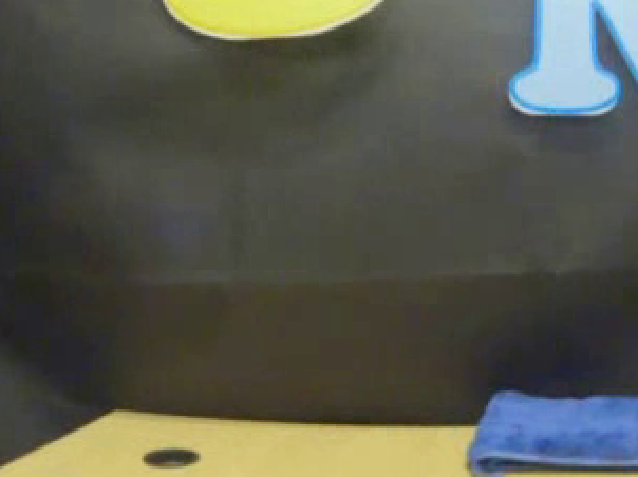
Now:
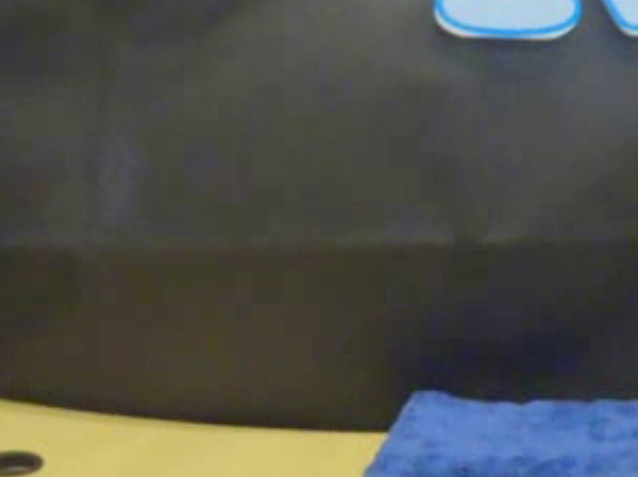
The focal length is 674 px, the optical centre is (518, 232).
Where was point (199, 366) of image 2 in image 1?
[322, 374]
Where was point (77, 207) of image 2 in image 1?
[220, 249]
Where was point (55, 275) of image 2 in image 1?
[199, 303]
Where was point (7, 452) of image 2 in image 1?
[166, 449]
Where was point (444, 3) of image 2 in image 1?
[516, 88]
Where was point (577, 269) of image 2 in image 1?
[623, 290]
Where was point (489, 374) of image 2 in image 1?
[556, 375]
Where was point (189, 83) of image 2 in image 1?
[314, 150]
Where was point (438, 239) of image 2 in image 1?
[516, 270]
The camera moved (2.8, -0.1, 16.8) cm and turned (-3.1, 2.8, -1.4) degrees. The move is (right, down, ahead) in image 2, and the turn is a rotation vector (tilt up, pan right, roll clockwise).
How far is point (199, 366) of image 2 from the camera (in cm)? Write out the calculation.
Match in image 1: (322, 374)
Lens distortion: too large to triangulate
Depth ≈ 54.9 cm
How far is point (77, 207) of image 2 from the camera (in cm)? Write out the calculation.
Match in image 1: (220, 249)
Lens distortion: too large to triangulate
Depth ≈ 49.9 cm
